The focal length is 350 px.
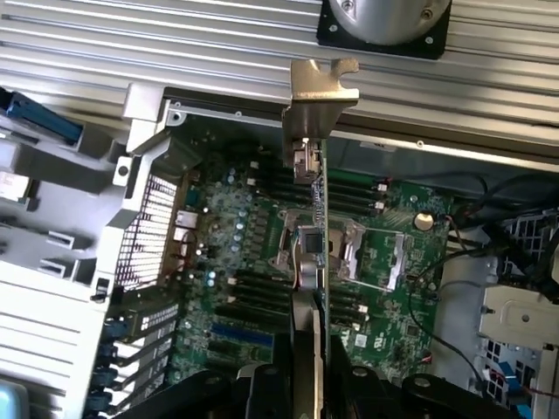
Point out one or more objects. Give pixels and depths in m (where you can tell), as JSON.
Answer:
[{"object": "processor socket", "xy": [349, 251], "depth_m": 0.386}, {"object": "gpu", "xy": [320, 228]}]

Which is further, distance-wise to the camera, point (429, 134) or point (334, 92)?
point (429, 134)

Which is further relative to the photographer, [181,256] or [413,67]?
[413,67]

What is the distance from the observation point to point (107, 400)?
0.939 feet

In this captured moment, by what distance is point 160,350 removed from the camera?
1.219 ft

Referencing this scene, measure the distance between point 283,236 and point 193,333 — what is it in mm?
156

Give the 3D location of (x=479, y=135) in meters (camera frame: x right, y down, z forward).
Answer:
(0.146, -0.057, 0.248)

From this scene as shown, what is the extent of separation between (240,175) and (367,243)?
0.552 feet

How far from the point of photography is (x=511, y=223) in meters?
0.37

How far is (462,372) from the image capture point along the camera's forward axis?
379 millimetres

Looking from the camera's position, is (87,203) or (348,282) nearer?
(348,282)

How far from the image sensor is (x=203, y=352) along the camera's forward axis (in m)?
0.40

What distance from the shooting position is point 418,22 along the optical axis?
0.40m

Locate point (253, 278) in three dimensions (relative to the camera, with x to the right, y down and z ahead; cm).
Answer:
(-2.9, 7.5, 39.7)

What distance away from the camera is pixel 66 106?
47.1cm

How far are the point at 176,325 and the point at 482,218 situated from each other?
0.38 m

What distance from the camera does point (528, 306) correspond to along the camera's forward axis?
0.29 m

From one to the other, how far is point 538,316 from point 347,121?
235mm
